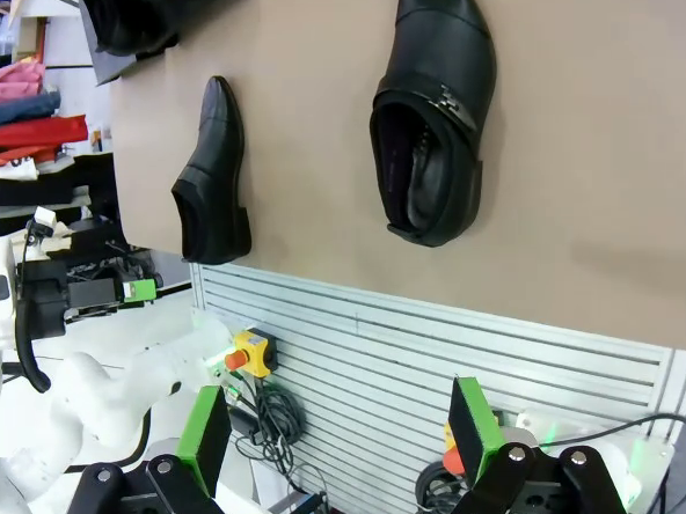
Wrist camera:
Please tell me the depth of the spot at pixel x=625, y=351 as seen from the camera. Report lengths in metres.
0.429

I need to know which of the spot at pixel x=291, y=404 and the spot at pixel x=26, y=140 is farther from the camera.
spot at pixel x=26, y=140

How far is the spot at pixel x=570, y=98 from me, looking through this camera? Report lengths in metres.
0.308

Which one's further back, the spot at pixel x=442, y=155 or the spot at pixel x=88, y=375?
spot at pixel x=88, y=375

